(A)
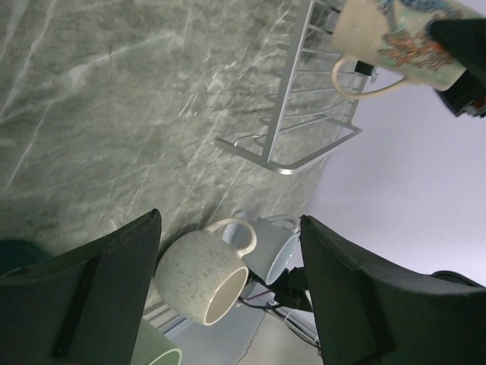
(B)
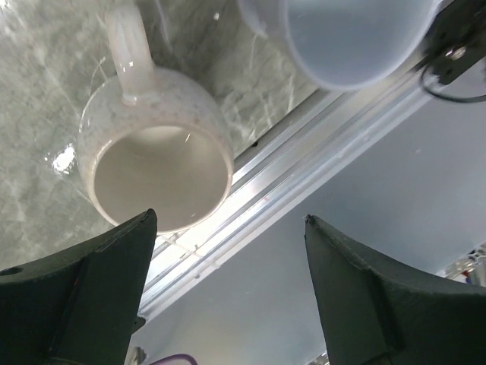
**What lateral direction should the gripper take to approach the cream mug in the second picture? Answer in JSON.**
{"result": "left"}

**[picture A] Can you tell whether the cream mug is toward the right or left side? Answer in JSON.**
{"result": "right"}

